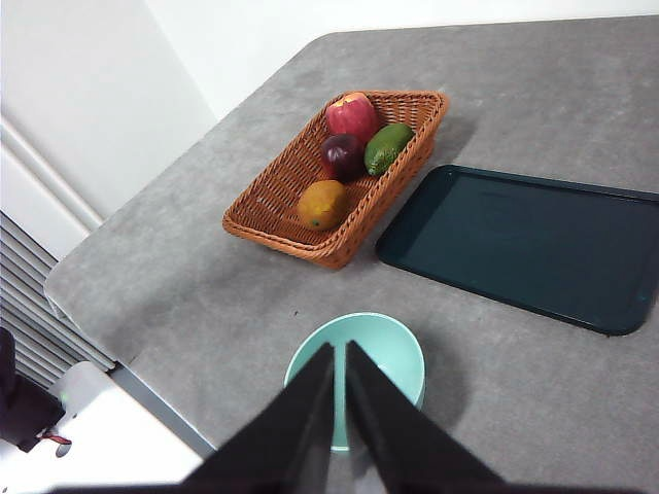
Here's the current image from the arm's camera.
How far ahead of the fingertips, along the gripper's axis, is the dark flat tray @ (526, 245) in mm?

328

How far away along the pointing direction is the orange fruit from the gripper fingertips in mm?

421

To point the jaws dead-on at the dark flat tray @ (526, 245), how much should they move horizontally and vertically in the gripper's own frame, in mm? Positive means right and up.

(188, -96)

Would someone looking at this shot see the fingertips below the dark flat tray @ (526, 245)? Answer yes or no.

Yes

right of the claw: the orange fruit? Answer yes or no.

No

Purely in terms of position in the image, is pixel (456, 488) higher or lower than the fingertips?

Lower

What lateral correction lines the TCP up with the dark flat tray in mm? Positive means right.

188

